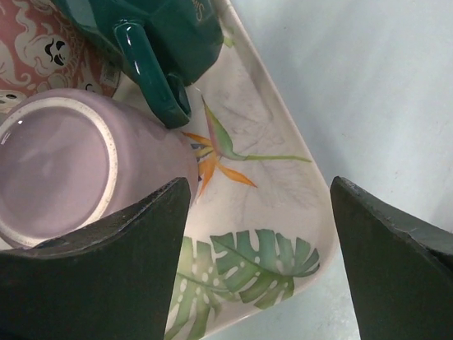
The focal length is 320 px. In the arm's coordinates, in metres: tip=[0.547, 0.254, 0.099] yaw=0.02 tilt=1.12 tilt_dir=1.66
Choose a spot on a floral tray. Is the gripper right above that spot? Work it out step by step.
Floral tray: pixel (261, 239)
Spot straight below the gripper: (275, 196)
Error right in the image ≈ -0.011 m
Error up in the image ≈ -0.028 m
Image right, in the arm's axes = (cos(yaw), sin(yaw)) = (cos(0.02), sin(0.02)) = (1.000, 0.020)
Image up, in the arm's axes = (-sin(yaw), cos(yaw)) = (-0.020, 1.000)
Move = error right * image right + error up * image up = -0.011 * (1.000, 0.020) + (-0.028) * (-0.020, 1.000) = (-0.010, -0.028) m
Target = tip + move = (0.547, 0.254) + (-0.010, -0.028) = (0.537, 0.226) m
Distance to move = sqrt((-0.010)^2 + (-0.028)^2) = 0.030 m
Lined up (within 0.02 m)? 0.030 >= 0.02, so no
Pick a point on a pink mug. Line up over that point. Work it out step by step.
Pink mug: pixel (43, 55)
Spot straight below the gripper: (275, 196)
Error right in the image ≈ -0.123 m
Error up in the image ≈ 0.074 m
Image right, in the arm's axes = (cos(yaw), sin(yaw)) = (cos(0.02), sin(0.02)) = (1.000, 0.020)
Image up, in the arm's axes = (-sin(yaw), cos(yaw)) = (-0.020, 1.000)
Move = error right * image right + error up * image up = -0.123 * (1.000, 0.020) + 0.074 * (-0.020, 1.000) = (-0.124, 0.072) m
Target = tip + move = (0.547, 0.254) + (-0.124, 0.072) = (0.423, 0.326) m
Distance to move = sqrt((-0.124)^2 + 0.072^2) = 0.143 m
Lined up before moving (within 0.02 m)? 0.143 >= 0.02, so no
